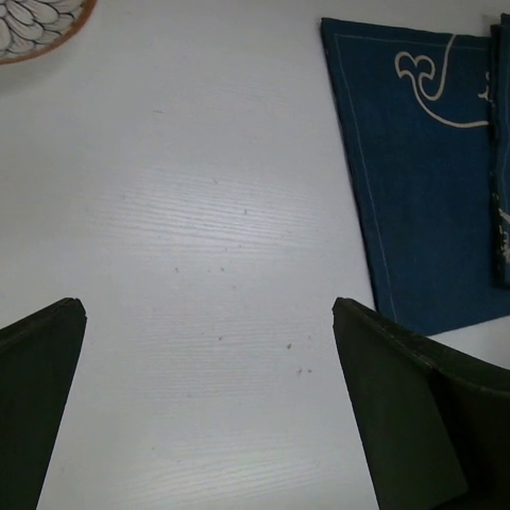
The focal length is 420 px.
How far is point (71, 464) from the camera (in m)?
0.323
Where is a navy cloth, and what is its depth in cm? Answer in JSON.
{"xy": [410, 87], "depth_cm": 49.9}
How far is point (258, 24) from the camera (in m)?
0.435
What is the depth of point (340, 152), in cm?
45.1
